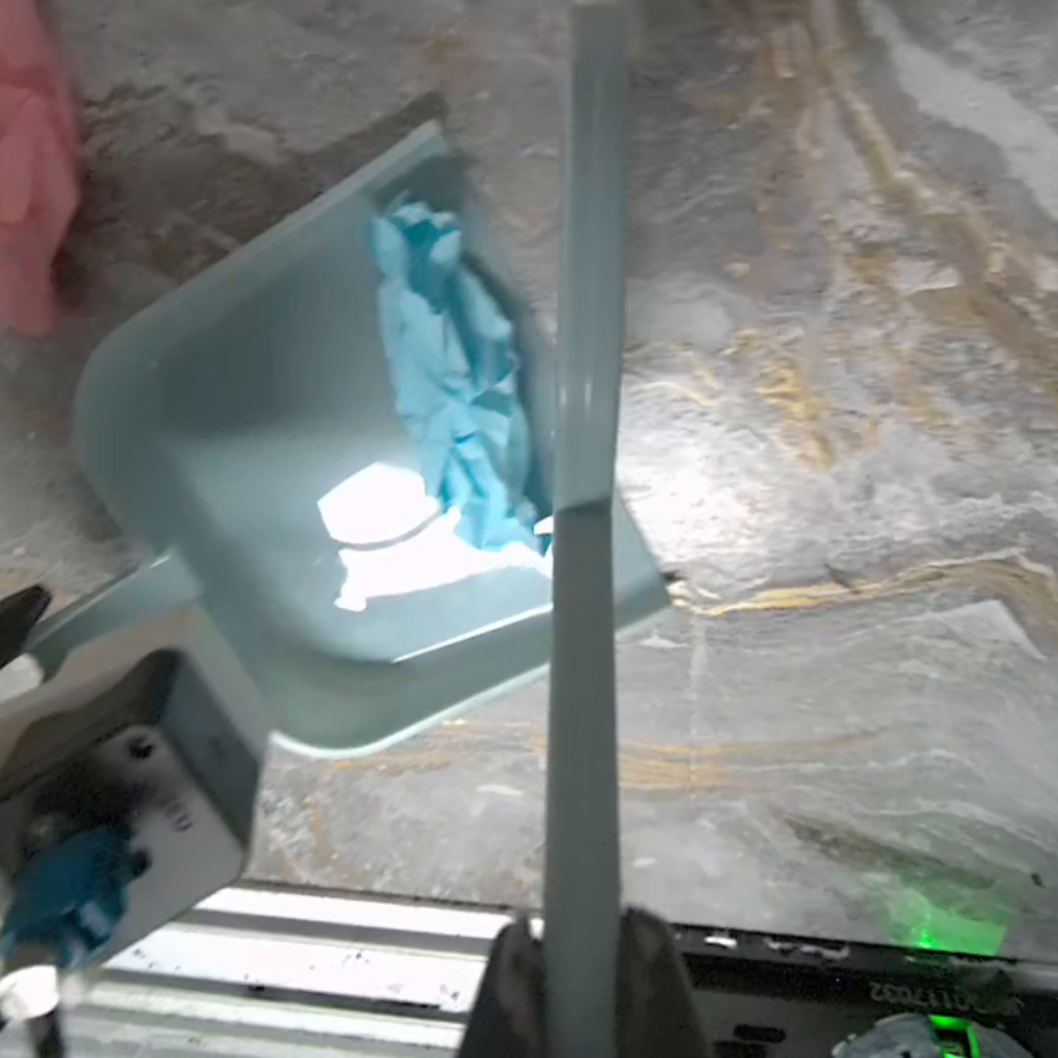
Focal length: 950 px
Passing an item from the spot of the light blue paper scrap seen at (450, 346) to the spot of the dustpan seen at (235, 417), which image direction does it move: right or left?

left

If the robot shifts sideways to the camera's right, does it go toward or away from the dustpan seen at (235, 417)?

away from

